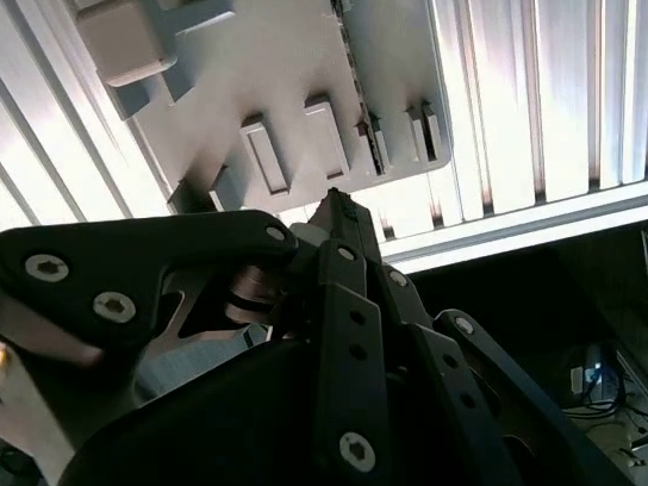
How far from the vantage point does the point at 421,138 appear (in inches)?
12.39

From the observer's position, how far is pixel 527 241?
0.388 m

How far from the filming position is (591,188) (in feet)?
1.203

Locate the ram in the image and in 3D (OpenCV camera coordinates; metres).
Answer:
(357, 79), at (0.022, -0.108, 0.314)

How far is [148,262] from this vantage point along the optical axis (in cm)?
8.6

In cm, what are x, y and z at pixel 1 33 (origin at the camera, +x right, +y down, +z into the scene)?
(-21.7, -14.1, 31.0)

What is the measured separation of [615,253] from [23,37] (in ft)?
4.861

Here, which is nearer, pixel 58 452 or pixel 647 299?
pixel 58 452

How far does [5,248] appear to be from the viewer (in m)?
0.073

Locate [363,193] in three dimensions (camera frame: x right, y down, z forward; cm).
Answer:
(3.1, -3.8, 36.9)

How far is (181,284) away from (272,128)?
0.836 ft

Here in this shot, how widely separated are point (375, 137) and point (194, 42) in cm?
13.4

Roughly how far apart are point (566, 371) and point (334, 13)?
1.126 metres

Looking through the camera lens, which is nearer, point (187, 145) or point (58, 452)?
point (58, 452)

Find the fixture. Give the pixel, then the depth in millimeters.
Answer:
(275,41), 306 millimeters

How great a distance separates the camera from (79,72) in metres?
0.323

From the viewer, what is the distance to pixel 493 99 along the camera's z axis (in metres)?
0.330

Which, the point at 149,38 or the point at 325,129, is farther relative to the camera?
the point at 325,129

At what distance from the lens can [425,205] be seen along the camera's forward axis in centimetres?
37.3
